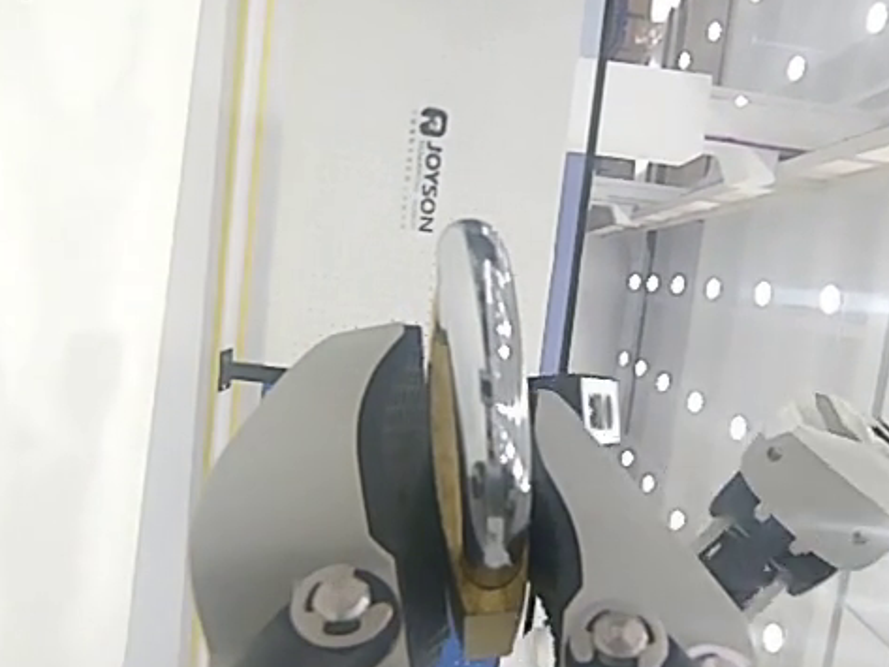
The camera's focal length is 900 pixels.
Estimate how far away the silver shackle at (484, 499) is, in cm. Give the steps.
True size ≈ 5.7 cm
Edges: (469, 218), (494, 661)
Size in the image = √((494 − 469)² + (661 − 218)²) = 444 px
Depth = focal length × true size ÷ size in the image = 900 × 5.7 ÷ 444 = 11.6 cm
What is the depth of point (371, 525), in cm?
10.5
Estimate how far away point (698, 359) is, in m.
7.164
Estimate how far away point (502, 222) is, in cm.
296.6
